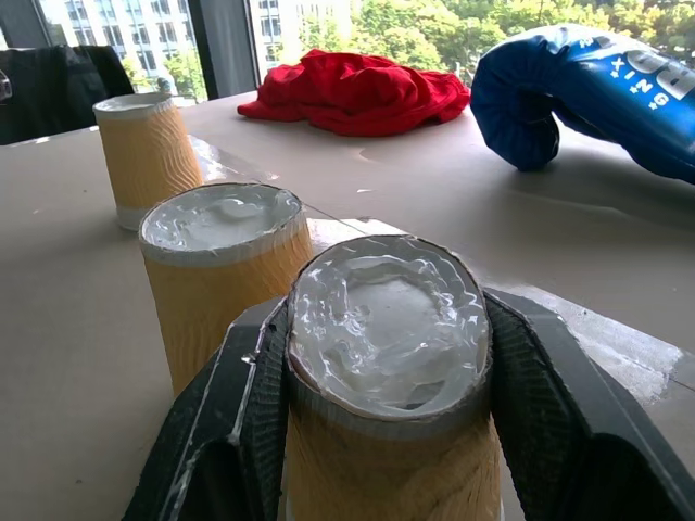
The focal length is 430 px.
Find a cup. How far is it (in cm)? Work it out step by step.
Position in the image: (153, 165)
Edge pixels: (107, 168), (192, 149)
Apparent size = √((192 − 107)² + (168 − 149)²) = 87 px
Real size ≈ 5.7 cm
Depth = focal length × real size ÷ apparent size = 430 × 5.7 ÷ 87 = 28.2 cm
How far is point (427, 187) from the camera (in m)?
0.352
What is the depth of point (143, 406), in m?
0.179
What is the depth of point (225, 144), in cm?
50.4
